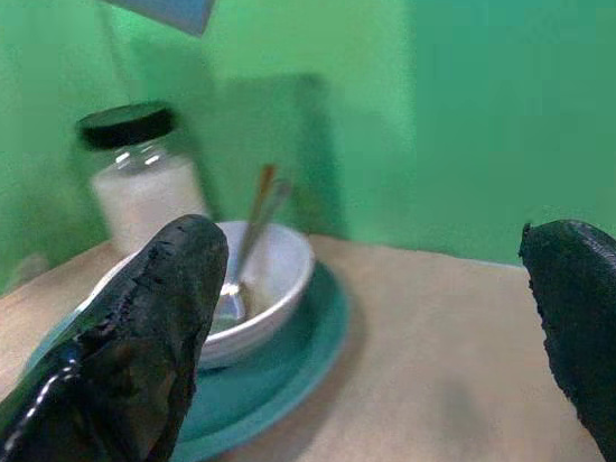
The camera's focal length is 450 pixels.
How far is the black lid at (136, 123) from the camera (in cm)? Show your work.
Physical size: about 9.2 cm
Edge pixels: (81, 136), (173, 115)
Apparent size = sqrt((173 - 81)^2 + (136 - 115)^2) = 94 px
Depth = focal length * physical size / apparent size = 450 * 9.2 / 94 = 44.0 cm
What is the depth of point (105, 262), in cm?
51.9
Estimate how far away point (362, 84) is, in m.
0.40
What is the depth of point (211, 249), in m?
0.09
